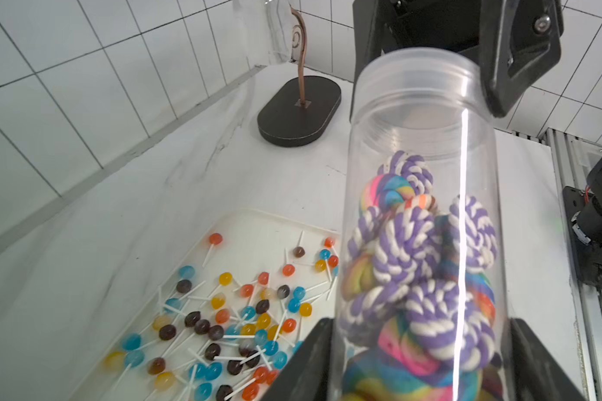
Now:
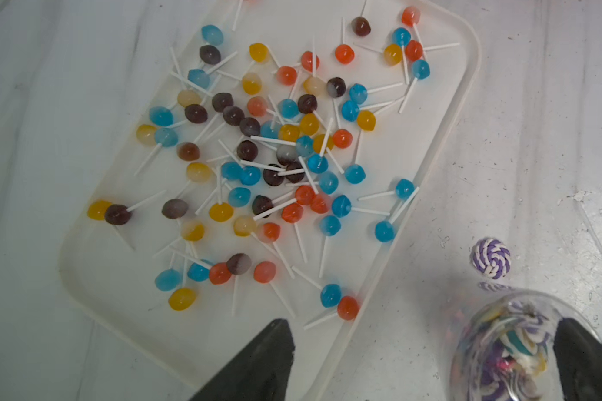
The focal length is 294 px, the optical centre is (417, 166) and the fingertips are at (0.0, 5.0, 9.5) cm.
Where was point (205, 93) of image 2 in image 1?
[180, 314]
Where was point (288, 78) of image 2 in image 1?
[248, 292]
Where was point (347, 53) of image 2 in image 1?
[291, 269]
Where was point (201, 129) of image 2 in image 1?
[169, 344]
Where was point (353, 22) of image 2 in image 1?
[293, 250]
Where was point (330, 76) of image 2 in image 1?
[279, 285]
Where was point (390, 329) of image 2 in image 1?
out of view
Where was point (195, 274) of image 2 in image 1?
out of view
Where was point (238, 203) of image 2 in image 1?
[202, 398]
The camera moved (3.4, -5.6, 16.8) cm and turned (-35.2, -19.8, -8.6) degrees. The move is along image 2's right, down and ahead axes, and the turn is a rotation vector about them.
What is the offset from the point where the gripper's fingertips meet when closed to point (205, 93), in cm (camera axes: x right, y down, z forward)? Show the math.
Match in image 1: (180, 314)
Lens distortion: small
Without the rotation = (180, 314) rotated by (35.2, 19.8, 8.6) degrees = (323, 92)
Shift in x = 323 - 205 = 118 px
Pixels from centre = 323 - 417 = -94 px
Depth = (focal length * move right - pixels from centre * move ahead) / shift = (294 * 3.4 - (-94) * 16.8) / 118 = (999.6 - (-1579.2)) / 118 = 2578.8 / 118 = 21.9 cm
Right of the camera ≈ -15.9 cm
Down from the camera ≈ -5.1 cm
Offset = (right, down, depth) - fingertips = (-15.9, -5.1, 21.9) - (0.0, 5.0, 9.5) = (-15.9, -10.1, 12.4) cm
Between the fingers? no
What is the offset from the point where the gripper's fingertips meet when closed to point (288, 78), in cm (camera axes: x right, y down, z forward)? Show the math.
Match in image 1: (248, 292)
Lens distortion: small
Without the rotation = (248, 292) rotated by (35.2, 19.8, 8.6) degrees = (369, 83)
Shift in x = 369 - 288 = 81 px
Pixels from centre = 369 - 417 = -48 px
Depth = (focal length * move right - pixels from centre * move ahead) / shift = (294 * 3.4 - (-48) * 16.8) / 81 = (999.6 - (-806.4)) / 81 = 1806 / 81 = 22.3 cm
Right of the camera ≈ -9.8 cm
Down from the camera ≈ -6.3 cm
Offset = (right, down, depth) - fingertips = (-9.8, -6.3, 22.3) - (0.0, 5.0, 9.5) = (-9.8, -11.3, 12.8) cm
Between the fingers? no
